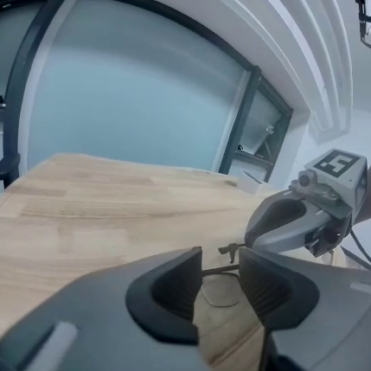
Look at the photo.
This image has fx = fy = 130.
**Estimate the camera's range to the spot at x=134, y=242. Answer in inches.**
Approx. 7.4 in

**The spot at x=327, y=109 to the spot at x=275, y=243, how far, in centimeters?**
Approx. 247.2 cm

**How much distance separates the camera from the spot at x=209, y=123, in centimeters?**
Approx. 108.8 cm

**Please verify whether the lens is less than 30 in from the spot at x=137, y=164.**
Yes

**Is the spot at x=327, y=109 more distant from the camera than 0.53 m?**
Yes

